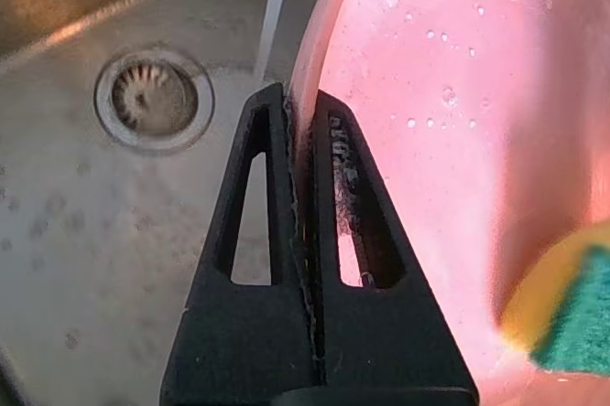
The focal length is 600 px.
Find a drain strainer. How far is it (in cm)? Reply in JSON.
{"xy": [154, 91], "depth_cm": 59.7}
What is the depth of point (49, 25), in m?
0.584
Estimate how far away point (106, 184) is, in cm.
55.3
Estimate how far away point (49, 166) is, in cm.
55.1
